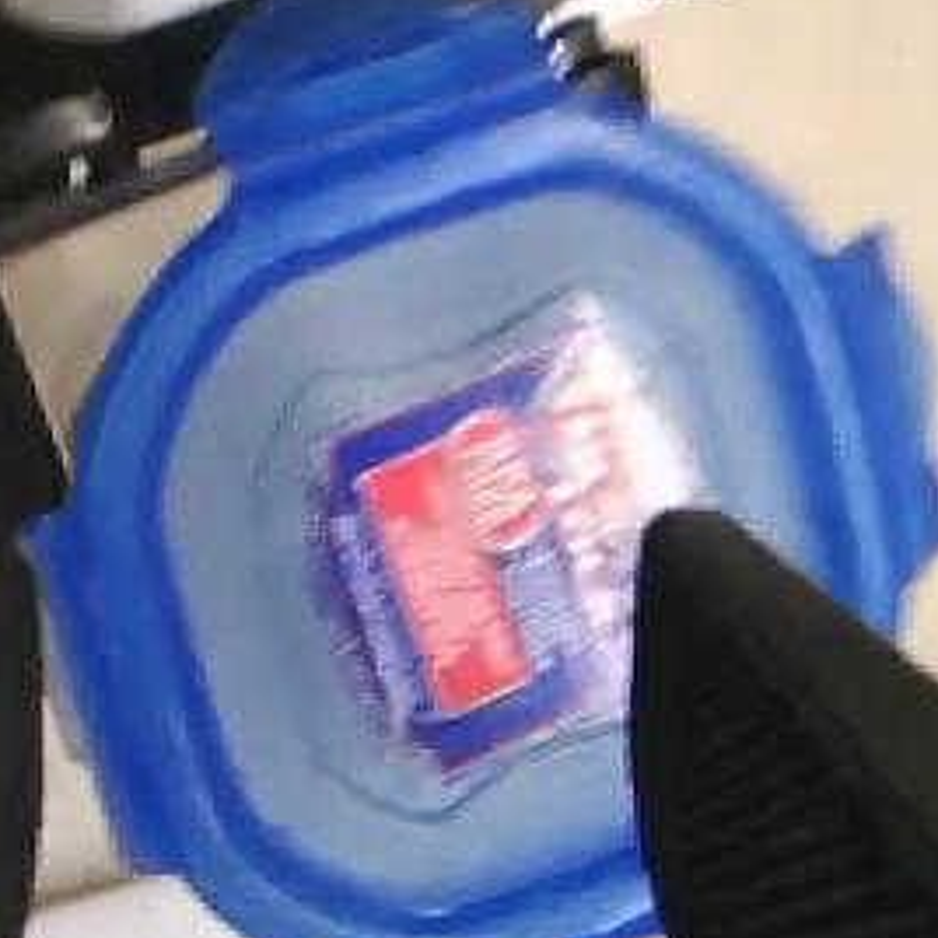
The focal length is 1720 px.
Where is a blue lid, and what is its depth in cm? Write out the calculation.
Location: (488, 320)
Opposite edges: (198, 890), (692, 138)
Size in pixels = √((692 − 198)² + (890 − 138)²) = 900 px
Real size ≈ 9.5 cm
Depth = focal length × real size ÷ size in pixels = 1720 × 9.5 ÷ 900 = 18.2 cm
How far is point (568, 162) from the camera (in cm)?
18.7
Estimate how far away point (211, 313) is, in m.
0.184
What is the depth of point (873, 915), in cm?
7.7
